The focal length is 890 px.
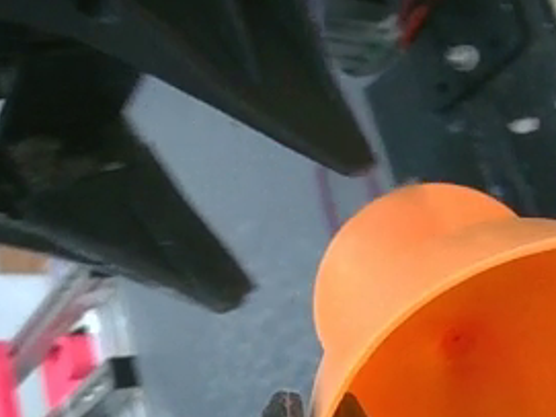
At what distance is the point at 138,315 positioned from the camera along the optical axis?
79.8 cm

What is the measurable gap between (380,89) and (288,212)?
0.386 ft

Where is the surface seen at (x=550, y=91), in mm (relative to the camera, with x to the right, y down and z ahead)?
(131, -55, 429)

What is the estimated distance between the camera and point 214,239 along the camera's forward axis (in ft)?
0.992

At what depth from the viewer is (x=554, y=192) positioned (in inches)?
16.71

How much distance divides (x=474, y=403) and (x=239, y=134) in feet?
1.653

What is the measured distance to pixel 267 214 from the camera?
2.048ft

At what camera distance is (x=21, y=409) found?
1006 millimetres

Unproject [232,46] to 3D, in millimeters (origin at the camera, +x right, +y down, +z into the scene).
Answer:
(-11, -40, 228)

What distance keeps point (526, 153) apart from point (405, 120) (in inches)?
3.53

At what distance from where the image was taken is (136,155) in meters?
0.307

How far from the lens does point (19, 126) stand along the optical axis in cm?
28.3

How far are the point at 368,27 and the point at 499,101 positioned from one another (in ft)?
0.319

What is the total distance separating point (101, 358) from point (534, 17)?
1.770 feet

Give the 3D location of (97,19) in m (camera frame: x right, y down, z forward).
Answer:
(-0.040, -0.042, 0.209)

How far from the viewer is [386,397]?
0.163m

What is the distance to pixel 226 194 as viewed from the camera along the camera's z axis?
67.1cm
